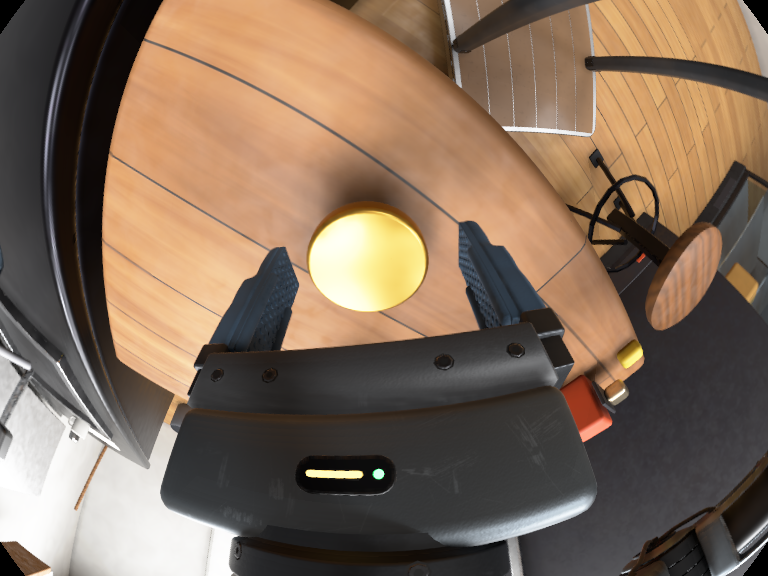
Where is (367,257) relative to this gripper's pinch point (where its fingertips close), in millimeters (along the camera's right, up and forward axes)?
(-6, 3, 45)

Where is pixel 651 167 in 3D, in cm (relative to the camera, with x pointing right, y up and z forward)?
(142.7, 64.3, 88.1)

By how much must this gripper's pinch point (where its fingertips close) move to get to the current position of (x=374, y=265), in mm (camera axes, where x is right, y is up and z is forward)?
(-1, -2, 49)

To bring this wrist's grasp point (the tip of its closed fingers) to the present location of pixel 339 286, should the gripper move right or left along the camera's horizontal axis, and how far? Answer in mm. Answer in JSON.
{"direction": "left", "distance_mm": 28}

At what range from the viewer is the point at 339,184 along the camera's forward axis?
205 millimetres

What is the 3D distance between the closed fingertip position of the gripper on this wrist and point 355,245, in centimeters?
4.3

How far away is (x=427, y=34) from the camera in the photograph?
670 mm

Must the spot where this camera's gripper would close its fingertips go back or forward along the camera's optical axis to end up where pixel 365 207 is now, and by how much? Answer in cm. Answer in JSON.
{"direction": "forward", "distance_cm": 2.5}

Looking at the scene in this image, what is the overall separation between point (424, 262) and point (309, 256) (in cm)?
8.4

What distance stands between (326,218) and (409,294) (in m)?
0.087

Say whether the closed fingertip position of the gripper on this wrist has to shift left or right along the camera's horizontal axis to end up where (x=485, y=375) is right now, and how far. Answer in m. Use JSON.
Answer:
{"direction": "right", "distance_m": 0.028}

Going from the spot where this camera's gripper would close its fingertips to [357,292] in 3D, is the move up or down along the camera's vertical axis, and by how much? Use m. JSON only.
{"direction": "down", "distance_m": 0.022}

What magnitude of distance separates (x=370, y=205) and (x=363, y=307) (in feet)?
0.279

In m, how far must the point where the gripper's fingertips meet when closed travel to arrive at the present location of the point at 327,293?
0.078

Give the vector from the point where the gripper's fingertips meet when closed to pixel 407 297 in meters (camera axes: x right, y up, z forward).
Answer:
(0.025, -0.026, 0.068)

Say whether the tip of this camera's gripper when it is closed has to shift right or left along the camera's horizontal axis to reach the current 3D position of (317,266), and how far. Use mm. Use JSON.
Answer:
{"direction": "left", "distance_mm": 43}

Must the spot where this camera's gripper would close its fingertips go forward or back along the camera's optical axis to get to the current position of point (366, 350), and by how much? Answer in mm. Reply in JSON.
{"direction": "back", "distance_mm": 85}

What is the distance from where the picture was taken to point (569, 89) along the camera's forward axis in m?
0.643

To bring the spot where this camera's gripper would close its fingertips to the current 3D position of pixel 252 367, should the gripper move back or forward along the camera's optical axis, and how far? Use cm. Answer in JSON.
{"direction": "back", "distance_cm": 8.6}

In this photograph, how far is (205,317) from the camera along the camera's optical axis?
289mm
